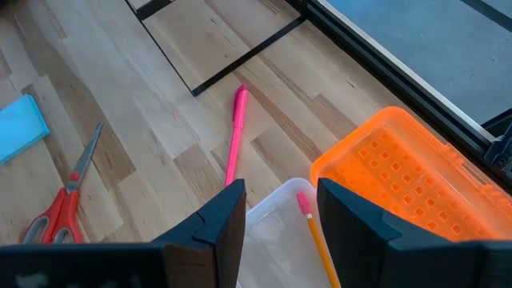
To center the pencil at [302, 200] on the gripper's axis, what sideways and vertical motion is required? 1.4 inches to the right and 4.2 inches down
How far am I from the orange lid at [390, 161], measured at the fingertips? around 9.5 inches
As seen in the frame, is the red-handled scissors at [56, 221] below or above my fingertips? below
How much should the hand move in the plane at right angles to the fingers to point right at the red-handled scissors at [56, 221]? 10.2 inches to the left and 5.5 inches down
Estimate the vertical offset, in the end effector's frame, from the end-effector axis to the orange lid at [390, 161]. 2.7 inches down
